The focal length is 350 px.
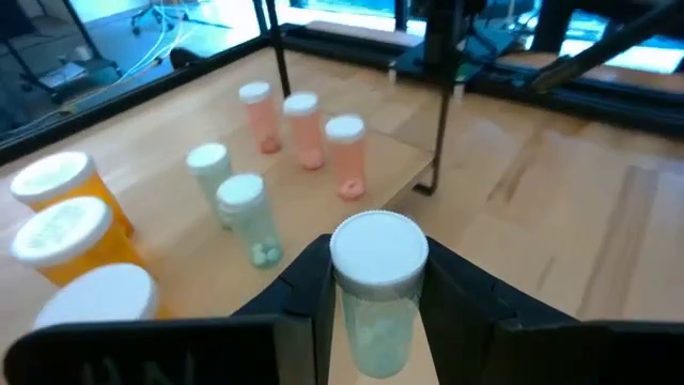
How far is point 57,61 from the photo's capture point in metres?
2.914

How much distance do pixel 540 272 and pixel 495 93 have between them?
0.278 m

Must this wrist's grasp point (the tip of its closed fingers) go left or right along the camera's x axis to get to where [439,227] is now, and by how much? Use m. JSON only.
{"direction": "right", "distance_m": 0.073}

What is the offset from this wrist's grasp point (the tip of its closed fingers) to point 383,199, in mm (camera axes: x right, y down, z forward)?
(19, -16, 160)

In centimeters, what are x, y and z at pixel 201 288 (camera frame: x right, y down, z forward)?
(-9.3, 6.0, 22.3)

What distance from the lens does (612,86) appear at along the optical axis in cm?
42.2

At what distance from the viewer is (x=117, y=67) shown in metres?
2.930

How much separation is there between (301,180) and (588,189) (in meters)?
0.268

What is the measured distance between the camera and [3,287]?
0.779 ft

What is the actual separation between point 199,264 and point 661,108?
0.500 metres

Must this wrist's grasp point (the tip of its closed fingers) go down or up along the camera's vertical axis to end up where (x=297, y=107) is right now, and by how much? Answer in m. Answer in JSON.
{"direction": "up", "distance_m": 0.086}

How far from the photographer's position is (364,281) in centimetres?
8.4

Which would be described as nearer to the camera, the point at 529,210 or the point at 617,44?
the point at 529,210

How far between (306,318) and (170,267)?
0.212 metres

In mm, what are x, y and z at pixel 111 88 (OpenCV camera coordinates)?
(-1894, -870, 2778)

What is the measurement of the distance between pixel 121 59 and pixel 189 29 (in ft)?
2.734

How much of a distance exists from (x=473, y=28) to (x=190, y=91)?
47.1cm

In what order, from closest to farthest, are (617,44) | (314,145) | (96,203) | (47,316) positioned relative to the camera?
(47,316), (96,203), (314,145), (617,44)

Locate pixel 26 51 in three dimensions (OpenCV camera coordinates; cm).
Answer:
(-255.1, -114.8, 274.4)

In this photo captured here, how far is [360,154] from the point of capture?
0.247 metres

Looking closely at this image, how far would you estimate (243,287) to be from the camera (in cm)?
22.1

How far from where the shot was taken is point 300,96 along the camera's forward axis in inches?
10.91

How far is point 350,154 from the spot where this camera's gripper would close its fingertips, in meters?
0.142

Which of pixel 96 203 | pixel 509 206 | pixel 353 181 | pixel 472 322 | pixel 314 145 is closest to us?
pixel 472 322

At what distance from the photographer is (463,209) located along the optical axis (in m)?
0.318

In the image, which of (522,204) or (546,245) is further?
(522,204)

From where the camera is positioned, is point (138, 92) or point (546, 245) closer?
point (546, 245)
